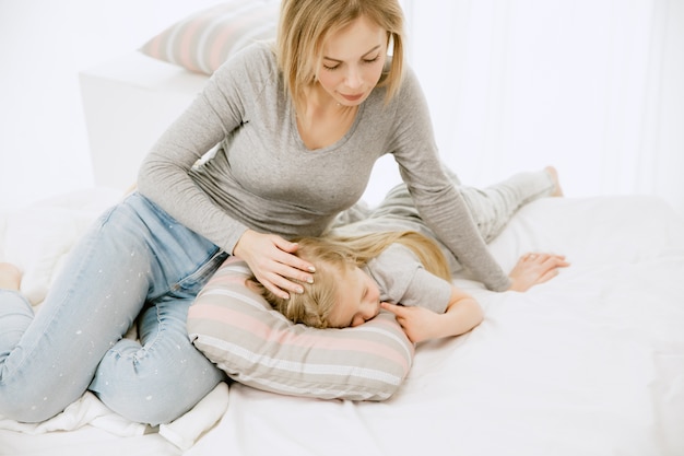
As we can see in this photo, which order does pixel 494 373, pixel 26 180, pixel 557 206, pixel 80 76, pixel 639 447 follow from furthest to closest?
pixel 26 180
pixel 80 76
pixel 557 206
pixel 494 373
pixel 639 447

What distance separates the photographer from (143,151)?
7.88ft

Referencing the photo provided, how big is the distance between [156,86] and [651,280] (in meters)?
1.73

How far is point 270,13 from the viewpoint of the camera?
242 cm

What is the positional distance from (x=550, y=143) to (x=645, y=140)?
362 millimetres

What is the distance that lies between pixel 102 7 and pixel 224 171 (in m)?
2.26

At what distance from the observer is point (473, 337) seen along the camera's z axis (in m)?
1.35

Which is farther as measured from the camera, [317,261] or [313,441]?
[317,261]

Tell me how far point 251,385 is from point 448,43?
1922mm

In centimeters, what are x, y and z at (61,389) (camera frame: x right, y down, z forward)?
(-49, 28, 115)

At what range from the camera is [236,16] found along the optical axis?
2383 mm

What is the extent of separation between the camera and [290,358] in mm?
1188

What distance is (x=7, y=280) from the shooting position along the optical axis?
4.73 feet

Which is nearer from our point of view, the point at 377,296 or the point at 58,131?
the point at 377,296

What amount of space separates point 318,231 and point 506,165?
151 centimetres

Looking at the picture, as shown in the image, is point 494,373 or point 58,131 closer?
point 494,373

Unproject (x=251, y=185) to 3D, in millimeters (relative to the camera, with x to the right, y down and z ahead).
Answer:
(-192, -91, 1407)

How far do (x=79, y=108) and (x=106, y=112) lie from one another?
0.89m

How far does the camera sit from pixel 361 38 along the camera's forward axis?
3.83ft

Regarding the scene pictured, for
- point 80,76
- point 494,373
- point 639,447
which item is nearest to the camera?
point 639,447

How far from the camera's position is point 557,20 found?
8.38 feet

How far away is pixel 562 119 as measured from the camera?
2.68 m

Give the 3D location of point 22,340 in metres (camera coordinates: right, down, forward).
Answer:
(-0.57, 0.20, 1.18)
